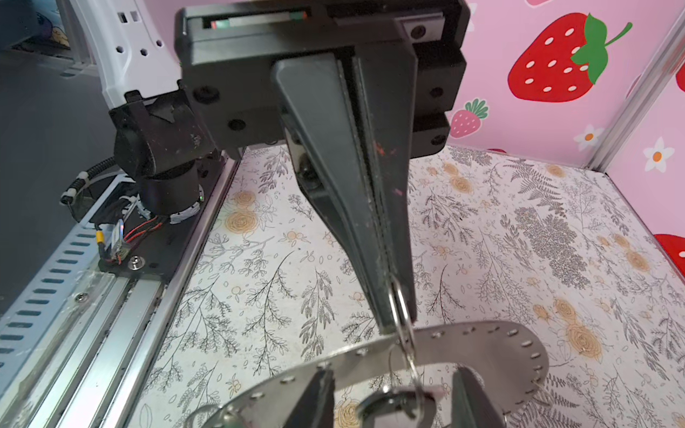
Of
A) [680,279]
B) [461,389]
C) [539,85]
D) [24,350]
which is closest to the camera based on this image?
[461,389]

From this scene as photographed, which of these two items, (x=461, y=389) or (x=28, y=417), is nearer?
(x=461, y=389)

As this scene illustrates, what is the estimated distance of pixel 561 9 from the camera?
561 mm

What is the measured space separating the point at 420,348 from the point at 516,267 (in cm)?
44.8

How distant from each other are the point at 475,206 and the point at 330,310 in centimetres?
29.7

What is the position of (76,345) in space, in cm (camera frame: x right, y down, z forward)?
(-23.1, 10.7, 36.8)

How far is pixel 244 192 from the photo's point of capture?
526 millimetres

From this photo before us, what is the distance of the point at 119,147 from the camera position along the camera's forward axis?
388 millimetres

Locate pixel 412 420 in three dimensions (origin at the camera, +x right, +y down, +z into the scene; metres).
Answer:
(0.021, 0.056, 0.109)

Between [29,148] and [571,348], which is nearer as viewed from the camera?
[571,348]

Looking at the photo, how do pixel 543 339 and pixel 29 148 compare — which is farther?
pixel 29 148

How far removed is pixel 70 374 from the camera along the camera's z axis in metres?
0.353

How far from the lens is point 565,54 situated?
1.999 feet

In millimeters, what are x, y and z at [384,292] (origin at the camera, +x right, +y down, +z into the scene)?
(12, 20, 103)

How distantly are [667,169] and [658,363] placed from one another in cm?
36.5

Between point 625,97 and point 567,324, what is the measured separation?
19.79 inches

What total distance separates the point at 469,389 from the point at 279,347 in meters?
0.326

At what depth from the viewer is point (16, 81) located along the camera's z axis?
61.5 cm

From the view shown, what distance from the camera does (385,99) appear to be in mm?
109

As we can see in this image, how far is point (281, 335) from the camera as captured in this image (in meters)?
0.394

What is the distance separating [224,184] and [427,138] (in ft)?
1.367

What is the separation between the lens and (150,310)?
1.316 ft

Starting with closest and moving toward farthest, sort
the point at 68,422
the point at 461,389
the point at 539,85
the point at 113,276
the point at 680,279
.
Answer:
the point at 461,389
the point at 68,422
the point at 113,276
the point at 680,279
the point at 539,85
